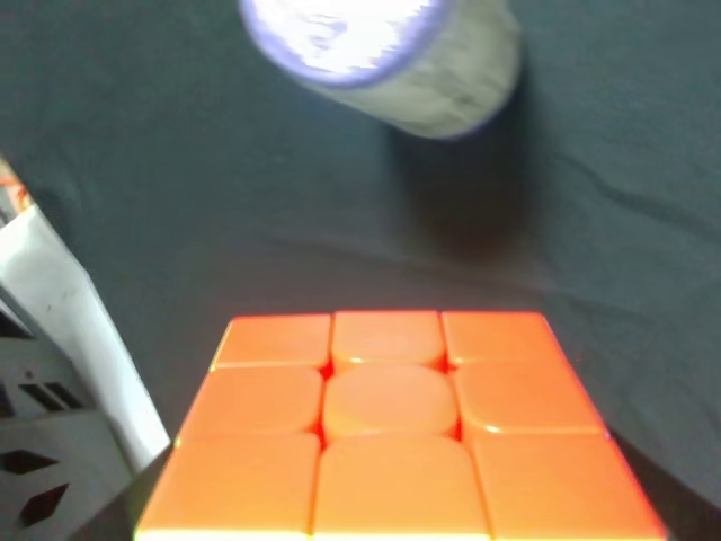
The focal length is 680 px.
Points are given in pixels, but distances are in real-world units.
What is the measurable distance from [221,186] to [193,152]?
24mm

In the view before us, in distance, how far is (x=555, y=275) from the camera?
0.927 feet

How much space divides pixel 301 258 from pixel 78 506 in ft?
0.918

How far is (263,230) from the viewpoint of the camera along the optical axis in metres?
0.334

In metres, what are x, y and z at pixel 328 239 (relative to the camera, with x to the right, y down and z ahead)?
(-0.014, -0.017, 0.320)

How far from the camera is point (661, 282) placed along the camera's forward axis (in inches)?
10.56

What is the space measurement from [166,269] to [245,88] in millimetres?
104

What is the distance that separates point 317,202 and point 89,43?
156 mm

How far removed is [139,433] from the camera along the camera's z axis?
2.005ft

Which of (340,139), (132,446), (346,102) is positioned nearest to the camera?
(346,102)

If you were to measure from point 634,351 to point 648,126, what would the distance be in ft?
0.290

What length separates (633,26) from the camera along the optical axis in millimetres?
267

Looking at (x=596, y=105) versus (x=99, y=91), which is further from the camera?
(x=99, y=91)

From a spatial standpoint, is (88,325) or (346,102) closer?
(346,102)

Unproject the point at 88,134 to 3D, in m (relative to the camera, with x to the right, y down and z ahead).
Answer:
(-0.145, -0.075, 0.369)

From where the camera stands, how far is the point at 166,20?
13.50 inches

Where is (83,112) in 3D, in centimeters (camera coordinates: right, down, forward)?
(-14.8, -8.7, 36.9)

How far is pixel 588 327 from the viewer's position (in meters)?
0.279

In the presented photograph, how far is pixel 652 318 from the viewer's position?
27.0 centimetres

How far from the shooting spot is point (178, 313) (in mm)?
360

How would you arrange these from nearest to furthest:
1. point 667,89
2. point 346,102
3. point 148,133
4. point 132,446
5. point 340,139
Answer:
point 346,102 → point 667,89 → point 340,139 → point 148,133 → point 132,446

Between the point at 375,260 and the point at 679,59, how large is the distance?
0.481 feet

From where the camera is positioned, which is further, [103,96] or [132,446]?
[132,446]
